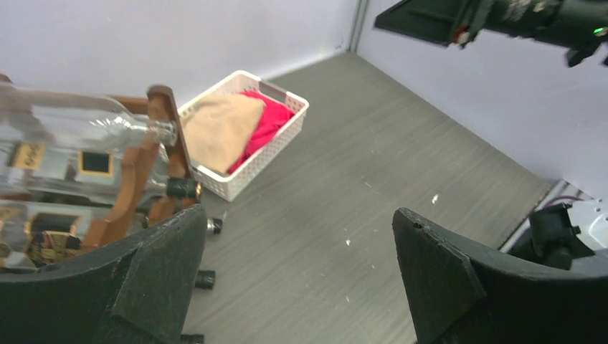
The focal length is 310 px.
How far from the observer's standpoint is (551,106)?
70.3 cm

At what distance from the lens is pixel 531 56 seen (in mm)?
690

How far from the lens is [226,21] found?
730 millimetres

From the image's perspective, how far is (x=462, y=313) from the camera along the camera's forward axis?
8.3 centimetres

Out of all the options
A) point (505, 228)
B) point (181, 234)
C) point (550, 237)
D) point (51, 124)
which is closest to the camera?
point (181, 234)

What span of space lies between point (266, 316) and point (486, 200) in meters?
0.538

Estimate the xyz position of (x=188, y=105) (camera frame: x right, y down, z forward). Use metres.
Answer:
(-0.244, -0.145, 0.656)

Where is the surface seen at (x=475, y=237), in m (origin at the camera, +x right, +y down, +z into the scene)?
(0.349, 0.129, 0.626)

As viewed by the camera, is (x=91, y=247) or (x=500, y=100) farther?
(x=500, y=100)

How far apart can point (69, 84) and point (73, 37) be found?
95 millimetres

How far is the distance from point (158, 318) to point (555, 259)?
0.592 metres

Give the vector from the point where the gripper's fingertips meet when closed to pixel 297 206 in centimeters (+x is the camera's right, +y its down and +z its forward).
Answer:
(-0.9, 4.8, 48.1)

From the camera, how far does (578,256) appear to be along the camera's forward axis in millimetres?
472

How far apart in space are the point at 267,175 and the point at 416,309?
570 mm

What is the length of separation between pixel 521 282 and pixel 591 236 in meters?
0.558

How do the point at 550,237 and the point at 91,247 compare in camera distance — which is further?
the point at 550,237

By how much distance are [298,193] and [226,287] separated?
0.233 metres

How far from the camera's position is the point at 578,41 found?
29.2 cm

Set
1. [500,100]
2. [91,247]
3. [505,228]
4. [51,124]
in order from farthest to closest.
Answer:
[500,100], [505,228], [51,124], [91,247]

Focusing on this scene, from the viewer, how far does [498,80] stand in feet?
2.507

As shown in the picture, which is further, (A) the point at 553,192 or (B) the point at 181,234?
(A) the point at 553,192

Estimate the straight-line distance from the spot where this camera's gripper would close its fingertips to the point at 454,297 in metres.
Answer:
0.079

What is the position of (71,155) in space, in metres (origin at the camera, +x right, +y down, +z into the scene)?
(-0.310, -0.025, 0.409)

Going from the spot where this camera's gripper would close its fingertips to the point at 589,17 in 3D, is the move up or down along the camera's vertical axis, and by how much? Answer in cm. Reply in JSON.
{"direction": "up", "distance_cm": 15.8}

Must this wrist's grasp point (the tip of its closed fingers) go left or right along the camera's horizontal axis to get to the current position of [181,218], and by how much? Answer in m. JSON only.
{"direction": "left", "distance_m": 0.046}

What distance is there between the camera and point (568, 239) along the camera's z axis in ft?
1.543

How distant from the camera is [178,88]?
76.0cm
